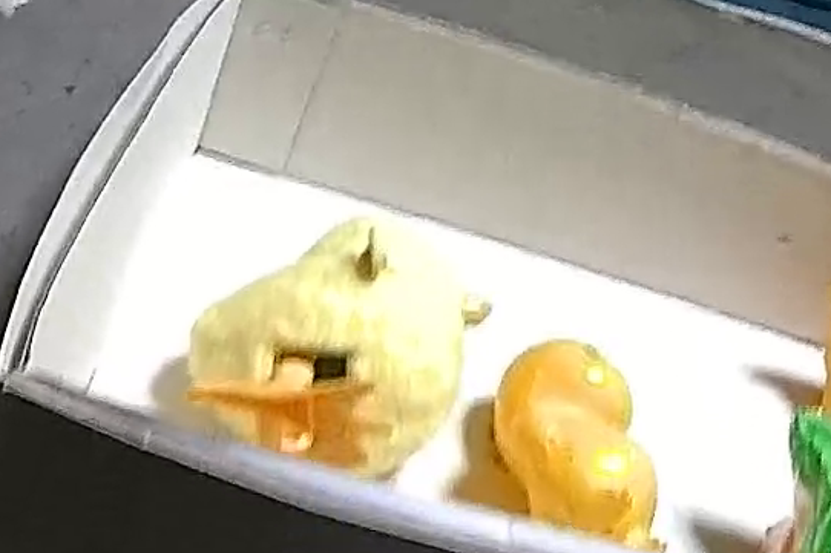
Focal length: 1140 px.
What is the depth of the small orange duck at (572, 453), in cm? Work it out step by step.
Physical span ≈ 3.3 cm
Opposite edges: (507, 475), (632, 435)
Span in the image = √((632 − 507)² + (475 − 435)²) = 131 px
Depth = focal length × physical span / span in the image = 1140 × 3.3 / 131 = 28.7 cm
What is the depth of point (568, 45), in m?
0.539
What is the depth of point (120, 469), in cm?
19.8
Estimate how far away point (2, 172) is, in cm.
34.2
